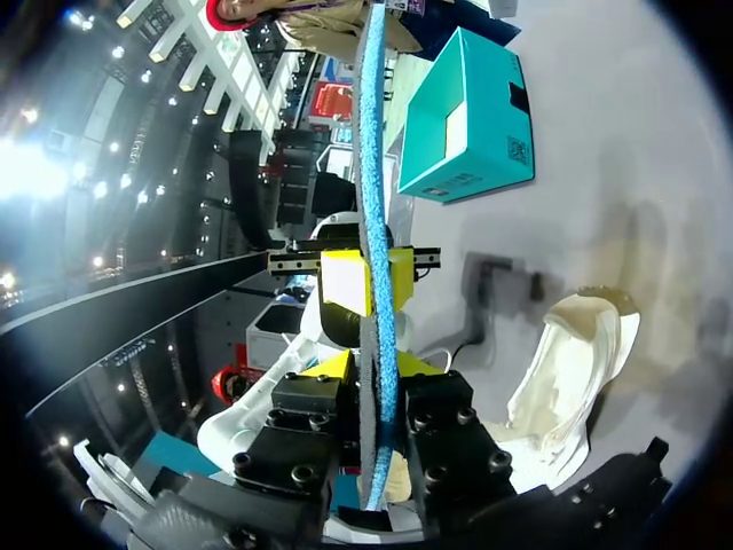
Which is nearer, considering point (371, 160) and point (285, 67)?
point (371, 160)

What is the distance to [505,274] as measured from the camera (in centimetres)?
38.1

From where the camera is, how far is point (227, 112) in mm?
5327

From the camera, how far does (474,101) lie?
283 millimetres

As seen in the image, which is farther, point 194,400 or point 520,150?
point 194,400

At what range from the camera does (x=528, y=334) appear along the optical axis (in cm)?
30.3

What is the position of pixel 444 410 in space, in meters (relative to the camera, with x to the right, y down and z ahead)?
(0.025, 0.050, 0.069)

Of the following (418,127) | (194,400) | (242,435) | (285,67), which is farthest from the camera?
(285,67)

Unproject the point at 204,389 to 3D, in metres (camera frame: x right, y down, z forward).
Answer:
(-5.514, 4.127, 5.804)

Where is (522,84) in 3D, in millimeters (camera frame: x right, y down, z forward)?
(286, -340, 296)

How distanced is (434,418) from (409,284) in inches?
2.48

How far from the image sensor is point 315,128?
269.67 inches

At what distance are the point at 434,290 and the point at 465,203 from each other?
26.1cm

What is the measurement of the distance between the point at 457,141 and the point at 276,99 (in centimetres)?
879.1

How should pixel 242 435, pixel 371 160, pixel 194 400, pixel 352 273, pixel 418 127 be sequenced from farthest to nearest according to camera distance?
pixel 194 400, pixel 418 127, pixel 242 435, pixel 352 273, pixel 371 160

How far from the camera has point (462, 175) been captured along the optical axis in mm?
401

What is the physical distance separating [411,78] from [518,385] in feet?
17.26

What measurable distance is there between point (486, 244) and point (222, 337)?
26.640ft

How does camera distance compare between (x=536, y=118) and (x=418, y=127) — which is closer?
(x=536, y=118)

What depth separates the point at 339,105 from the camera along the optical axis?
6.42 meters

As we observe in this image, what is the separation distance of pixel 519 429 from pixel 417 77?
4917 millimetres

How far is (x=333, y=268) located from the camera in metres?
0.12

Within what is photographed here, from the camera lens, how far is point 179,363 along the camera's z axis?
196.75 inches
